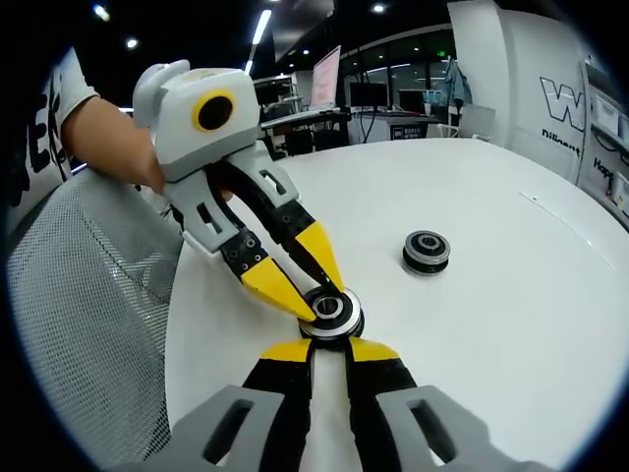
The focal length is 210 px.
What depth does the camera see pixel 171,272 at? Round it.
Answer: Maybe 9 in.
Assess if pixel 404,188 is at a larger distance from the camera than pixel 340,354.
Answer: Yes.
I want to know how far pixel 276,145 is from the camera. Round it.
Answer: I'd estimate 129 in.
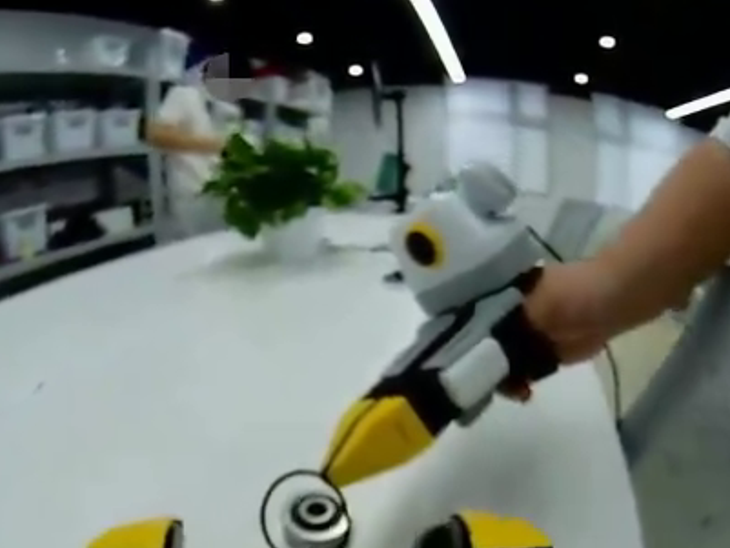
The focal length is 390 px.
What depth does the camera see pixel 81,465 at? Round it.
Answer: Maybe 8 in.
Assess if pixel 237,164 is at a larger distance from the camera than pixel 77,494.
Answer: Yes.
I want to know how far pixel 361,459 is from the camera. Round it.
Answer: I'd estimate 6 in.
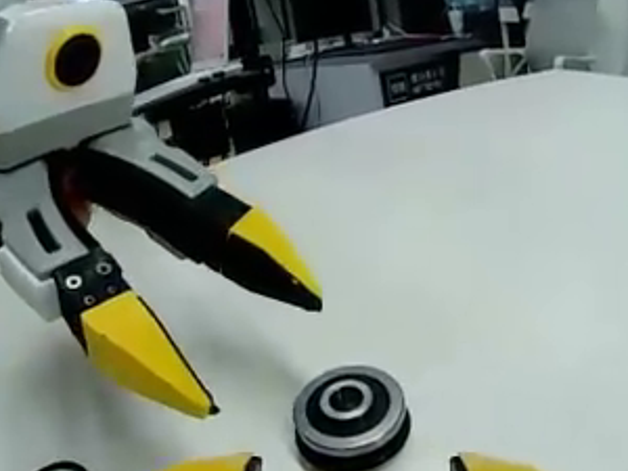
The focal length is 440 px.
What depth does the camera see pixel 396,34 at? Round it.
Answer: Maybe 102 in.
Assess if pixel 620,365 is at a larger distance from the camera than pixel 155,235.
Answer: No.
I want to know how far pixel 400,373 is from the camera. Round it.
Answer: I'd estimate 7 in.
